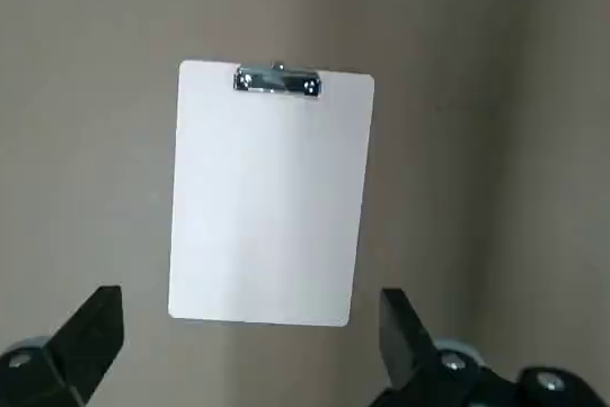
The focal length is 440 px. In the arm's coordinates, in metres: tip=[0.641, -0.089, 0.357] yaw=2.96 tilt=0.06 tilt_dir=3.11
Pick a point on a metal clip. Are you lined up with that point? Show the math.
Metal clip: at (279, 79)
Going straight down, the gripper lands at: (257, 160)
Error right in the picture ≈ 0.027 m
Error up in the picture ≈ 0.092 m
Picture right, in the arm's axes = (cos(yaw), sin(yaw)) = (cos(2.96), sin(2.96)) = (-0.984, 0.181)
Picture up, in the arm's axes = (-sin(yaw), cos(yaw)) = (-0.181, -0.984)
Move = error right × picture right + error up × picture up = 0.027 × (-0.984, 0.181) + 0.092 × (-0.181, -0.984) = (-0.043, -0.086) m
Target = tip + move = (0.641, -0.089) + (-0.043, -0.086) = (0.598, -0.175) m
Distance to move = √((-0.043)² + (-0.086)²) = 0.096 m
Lined up (within 0.02 m)? 0.096 ≥ 0.02, so no
